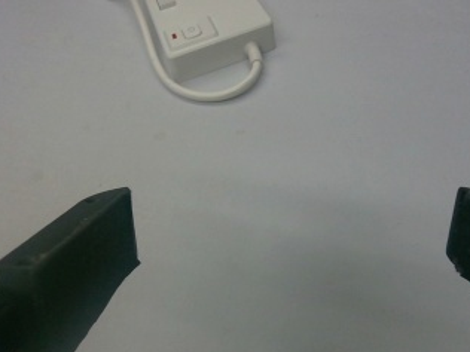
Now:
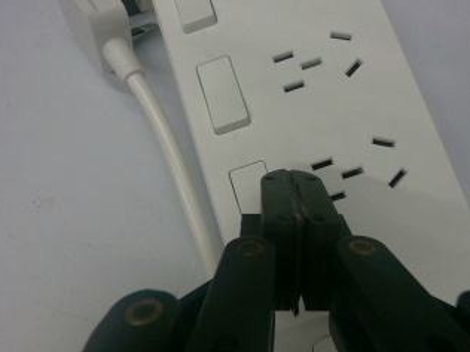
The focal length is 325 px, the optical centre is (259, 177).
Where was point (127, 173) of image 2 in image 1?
[112, 23]
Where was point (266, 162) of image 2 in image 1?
out of view
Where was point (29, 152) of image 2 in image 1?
[66, 23]
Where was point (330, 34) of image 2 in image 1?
out of view
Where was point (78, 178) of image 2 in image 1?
[88, 28]
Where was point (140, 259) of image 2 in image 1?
[113, 48]
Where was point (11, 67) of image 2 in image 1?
[63, 0]
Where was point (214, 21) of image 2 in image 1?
out of view
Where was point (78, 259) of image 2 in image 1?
[82, 52]
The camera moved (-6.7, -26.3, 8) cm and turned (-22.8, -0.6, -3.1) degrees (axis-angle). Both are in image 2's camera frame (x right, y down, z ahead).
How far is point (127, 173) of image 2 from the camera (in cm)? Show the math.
In image 1: (112, 23)
Lens distortion: small
With the camera's turn undone = (112, 23) rotated by (22.8, 0.6, 3.1) degrees = (80, -196)
Shift in y = -196 - 173 = -369 px
Pixels from centre = -196 - 177 = -373 px
Depth = (focal length · move down - pixels from centre · move ahead) / shift = (325 · (-26.3) - (-373) · 8) / (-369) = (-8547.5 - (-2984)) / (-369) = -5563.5 / (-369) = 15.1 cm
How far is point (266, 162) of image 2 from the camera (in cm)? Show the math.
In image 1: out of view, so can't triangulate
Estimated depth ≈ 11.7 cm
